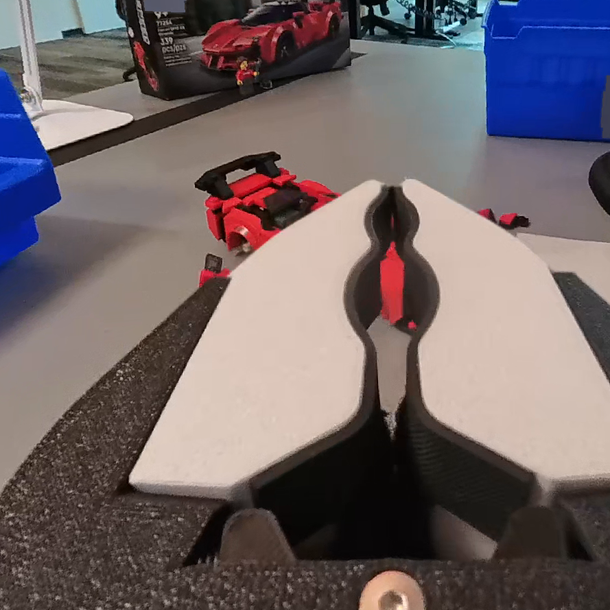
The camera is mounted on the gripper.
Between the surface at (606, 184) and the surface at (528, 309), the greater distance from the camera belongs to the surface at (606, 184).
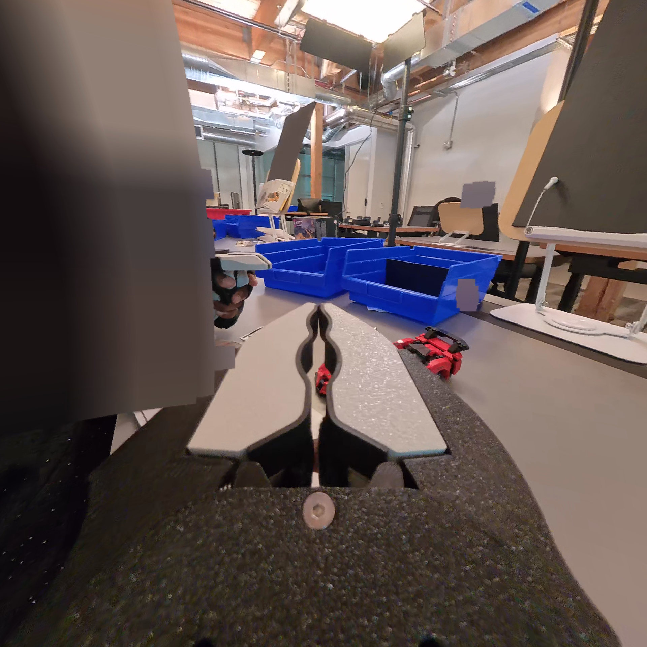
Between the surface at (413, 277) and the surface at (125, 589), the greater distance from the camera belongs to the surface at (413, 277).
